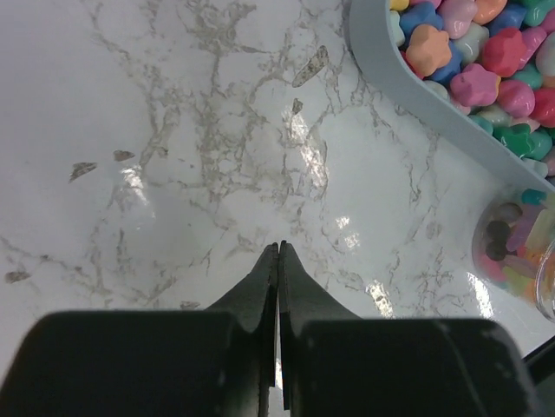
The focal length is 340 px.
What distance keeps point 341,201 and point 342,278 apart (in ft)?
0.169

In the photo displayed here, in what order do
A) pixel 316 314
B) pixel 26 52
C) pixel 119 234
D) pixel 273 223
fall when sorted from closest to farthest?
pixel 316 314
pixel 26 52
pixel 119 234
pixel 273 223

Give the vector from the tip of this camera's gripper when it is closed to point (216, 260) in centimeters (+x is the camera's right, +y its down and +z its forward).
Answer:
(-3.6, 1.0, 4.4)

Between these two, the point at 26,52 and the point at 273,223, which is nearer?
the point at 26,52

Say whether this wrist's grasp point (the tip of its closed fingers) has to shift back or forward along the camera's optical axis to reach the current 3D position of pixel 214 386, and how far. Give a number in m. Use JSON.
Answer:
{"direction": "back", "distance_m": 0.116}

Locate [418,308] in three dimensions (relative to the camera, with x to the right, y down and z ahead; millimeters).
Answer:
(99, 72, 246)

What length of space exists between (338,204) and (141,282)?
0.120m

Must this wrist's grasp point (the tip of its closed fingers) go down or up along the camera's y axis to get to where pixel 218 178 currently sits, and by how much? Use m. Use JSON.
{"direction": "up", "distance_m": 0.035}

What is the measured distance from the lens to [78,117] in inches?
6.15

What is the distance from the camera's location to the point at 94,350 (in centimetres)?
3.2

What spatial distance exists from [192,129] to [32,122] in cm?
7.0

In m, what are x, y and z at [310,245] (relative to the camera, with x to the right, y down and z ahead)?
(0.017, 0.022, 0.208)

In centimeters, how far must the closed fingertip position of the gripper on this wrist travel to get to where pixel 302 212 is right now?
5.6

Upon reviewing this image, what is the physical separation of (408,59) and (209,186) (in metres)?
0.121

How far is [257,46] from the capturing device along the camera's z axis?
0.170m

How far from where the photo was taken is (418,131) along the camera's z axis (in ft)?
0.684

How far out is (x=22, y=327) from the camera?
173 millimetres

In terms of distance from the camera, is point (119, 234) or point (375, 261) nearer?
point (119, 234)

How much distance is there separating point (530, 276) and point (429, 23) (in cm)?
16.2

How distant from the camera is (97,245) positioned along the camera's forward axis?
17.3cm

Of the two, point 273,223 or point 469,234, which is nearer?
point 273,223

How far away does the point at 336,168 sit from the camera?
0.654 ft

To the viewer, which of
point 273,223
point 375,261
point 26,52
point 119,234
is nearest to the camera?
point 26,52

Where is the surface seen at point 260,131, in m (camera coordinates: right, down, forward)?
(-0.012, -0.042, 0.182)

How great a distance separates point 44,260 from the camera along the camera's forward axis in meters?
0.168

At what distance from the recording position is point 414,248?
23.1 cm
